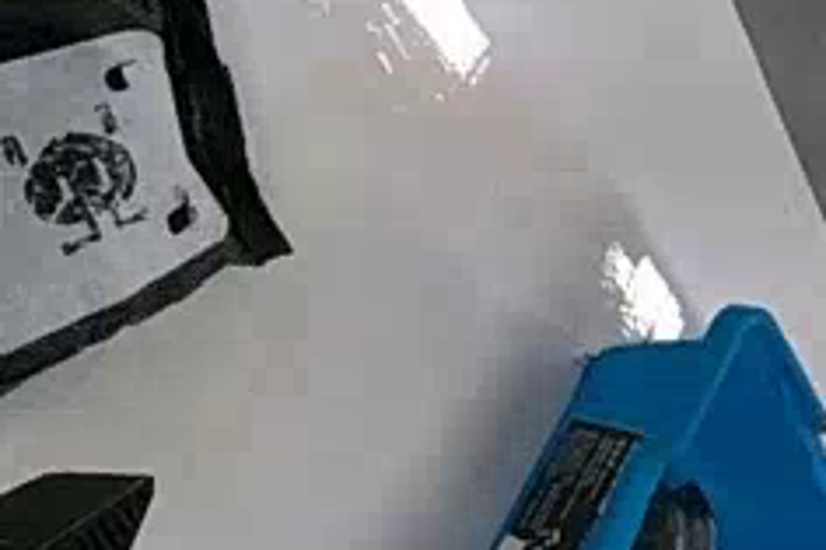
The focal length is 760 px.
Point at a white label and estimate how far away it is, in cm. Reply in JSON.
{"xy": [61, 201], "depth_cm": 16.7}
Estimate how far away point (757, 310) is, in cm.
29.8
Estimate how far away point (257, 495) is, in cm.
24.4
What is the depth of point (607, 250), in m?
0.35
